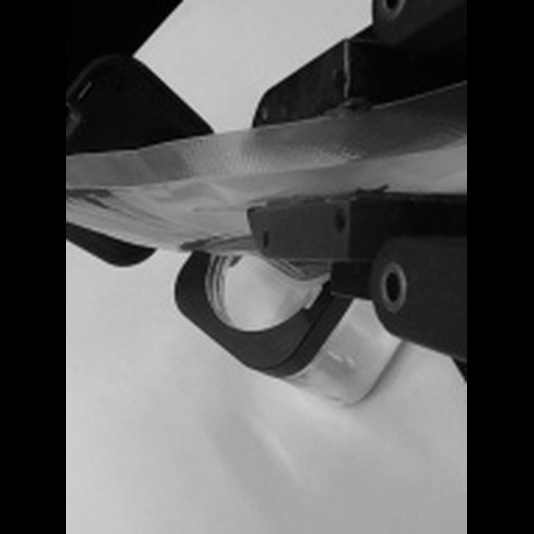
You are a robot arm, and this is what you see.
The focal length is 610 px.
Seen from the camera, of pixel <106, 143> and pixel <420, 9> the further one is pixel <106, 143>.
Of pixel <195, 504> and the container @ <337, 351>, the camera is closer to the container @ <337, 351>.
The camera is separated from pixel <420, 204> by 8.4 centimeters.
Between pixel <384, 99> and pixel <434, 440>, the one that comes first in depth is pixel <384, 99>.
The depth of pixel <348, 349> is 26.0 centimeters.
